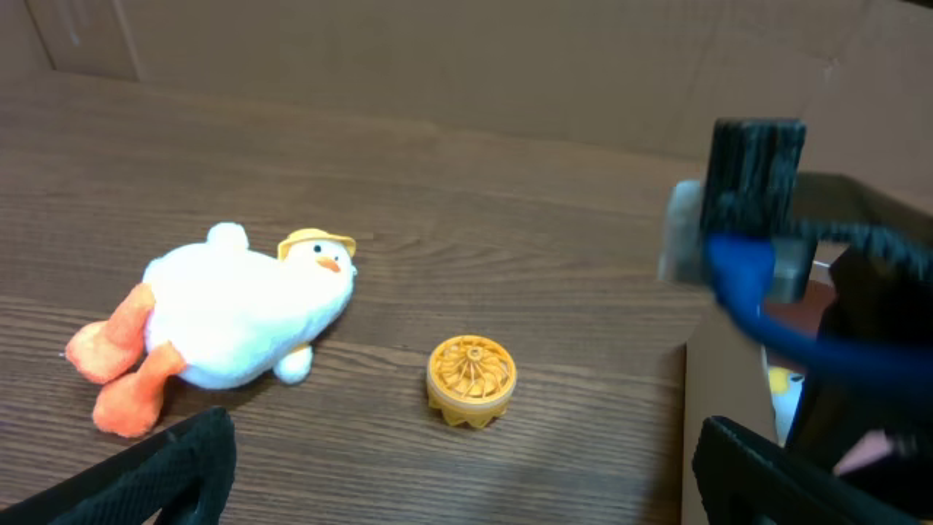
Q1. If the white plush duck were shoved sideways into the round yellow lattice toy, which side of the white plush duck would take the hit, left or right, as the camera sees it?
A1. right

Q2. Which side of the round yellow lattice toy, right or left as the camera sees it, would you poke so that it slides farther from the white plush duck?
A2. left

